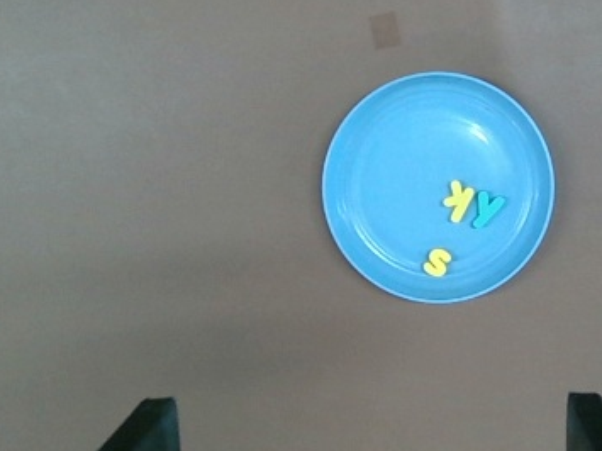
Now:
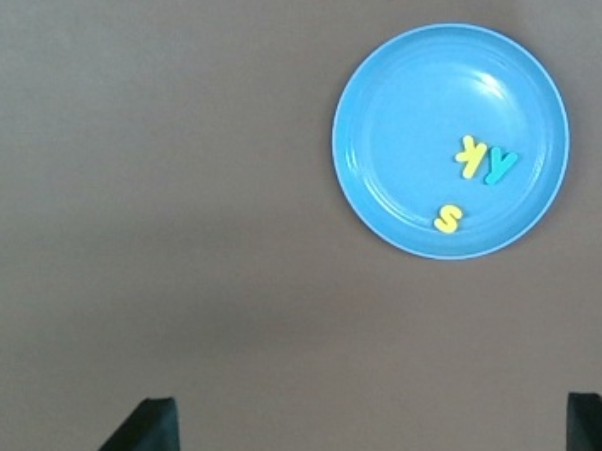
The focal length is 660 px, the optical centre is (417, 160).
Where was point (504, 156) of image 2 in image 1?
[491, 200]
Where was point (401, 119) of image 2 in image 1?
[389, 165]
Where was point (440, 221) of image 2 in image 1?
[429, 265]
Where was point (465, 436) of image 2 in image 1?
out of view
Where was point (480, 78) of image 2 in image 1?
[467, 124]
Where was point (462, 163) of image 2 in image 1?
[449, 208]
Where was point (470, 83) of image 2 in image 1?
[457, 129]
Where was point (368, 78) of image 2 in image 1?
[357, 126]
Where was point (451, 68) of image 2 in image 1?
[438, 115]
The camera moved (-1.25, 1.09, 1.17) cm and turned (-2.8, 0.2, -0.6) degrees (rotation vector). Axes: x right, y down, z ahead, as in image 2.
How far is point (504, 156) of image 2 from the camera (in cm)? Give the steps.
In image 1: (491, 200)
Lens distortion: small
Without the rotation = (491, 200) rotated by (2.8, -0.2, 0.6) degrees = (488, 168)
Disparity in x = 488 - 504 = -16 px
Pixels from centre = 488 - 417 = 71 px
Depth = (focal length · move right - pixels from centre · move ahead) / disparity = (660 · (-1.25) - 71 · 1.17) / (-16) = (-825 - 83.07) / (-16) = -908.07 / (-16) = 56.8 cm
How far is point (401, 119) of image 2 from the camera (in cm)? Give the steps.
In image 1: (389, 165)
Lens distortion: small
Without the rotation = (389, 165) rotated by (2.8, -0.2, 0.6) degrees = (387, 132)
Disparity in x = 387 - 401 = -14 px
Pixels from centre = 387 - 417 = -30 px
Depth = (focal length · move right - pixels from centre · move ahead) / disparity = (660 · (-1.25) - (-30) · 1.17) / (-14) = (-825 - (-35.1)) / (-14) = -789.9 / (-14) = 56.4 cm
